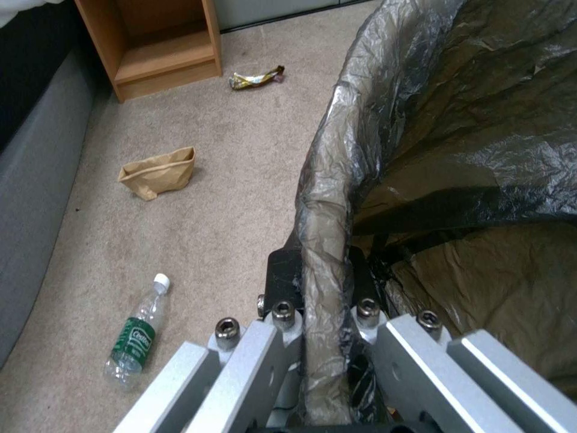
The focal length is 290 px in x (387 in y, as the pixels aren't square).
Q1. Which is farther from the spot the photo was taken from, the green-labelled bottle located at <135, 337> or the shiny wrapper located at <256, 78>?
A1. shiny wrapper

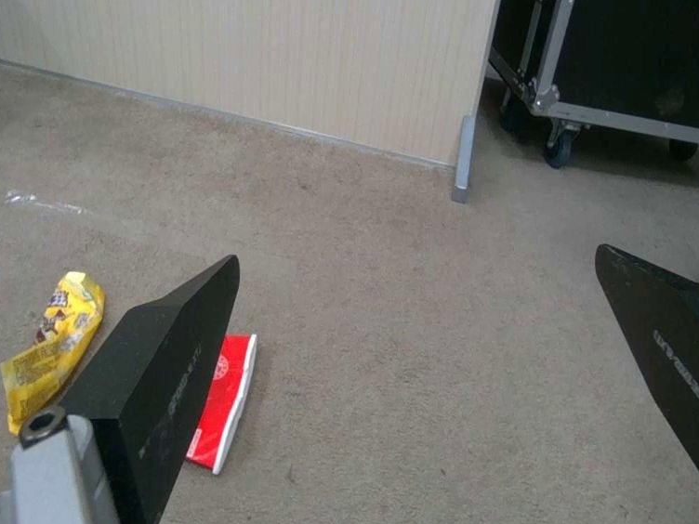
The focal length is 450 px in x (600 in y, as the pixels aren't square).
Q2. Which is farther from the spot the photo was taken from, pixel <491, 274> or the yellow wrapper located at <50, 343>?
A2. pixel <491, 274>

